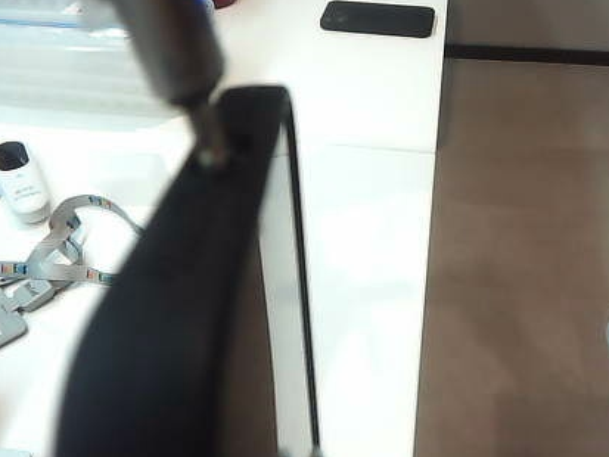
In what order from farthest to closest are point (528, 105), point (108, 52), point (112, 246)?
point (528, 105) > point (108, 52) > point (112, 246)

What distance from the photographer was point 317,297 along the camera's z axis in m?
0.604

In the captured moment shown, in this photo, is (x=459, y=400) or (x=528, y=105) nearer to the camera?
(x=459, y=400)

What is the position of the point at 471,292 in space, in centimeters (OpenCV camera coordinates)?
(40.0, 15.4, 158.9)

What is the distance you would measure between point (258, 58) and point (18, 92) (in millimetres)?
309

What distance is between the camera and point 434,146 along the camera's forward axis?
0.763 meters

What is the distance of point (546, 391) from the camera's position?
138.4cm

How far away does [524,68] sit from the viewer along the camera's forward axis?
7.738 ft

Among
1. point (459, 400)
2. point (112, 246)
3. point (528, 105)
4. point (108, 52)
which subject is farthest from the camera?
point (528, 105)

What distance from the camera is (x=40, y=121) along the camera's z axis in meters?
0.831

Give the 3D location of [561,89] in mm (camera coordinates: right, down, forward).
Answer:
(878, -477, 2249)

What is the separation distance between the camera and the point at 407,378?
53.5 centimetres

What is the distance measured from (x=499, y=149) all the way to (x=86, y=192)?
1536mm

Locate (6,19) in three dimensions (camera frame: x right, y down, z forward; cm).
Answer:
(-33.9, -23.9, 78.2)

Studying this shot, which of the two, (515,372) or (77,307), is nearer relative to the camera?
(77,307)

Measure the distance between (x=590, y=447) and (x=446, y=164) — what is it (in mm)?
924

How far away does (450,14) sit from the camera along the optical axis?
234.1 centimetres

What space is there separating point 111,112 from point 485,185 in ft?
4.243

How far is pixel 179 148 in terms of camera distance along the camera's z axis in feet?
2.568

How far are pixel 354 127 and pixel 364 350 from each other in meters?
0.327

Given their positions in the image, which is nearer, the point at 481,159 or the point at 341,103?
the point at 341,103

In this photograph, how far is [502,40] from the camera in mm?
2366

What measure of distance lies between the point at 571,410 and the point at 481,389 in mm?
181
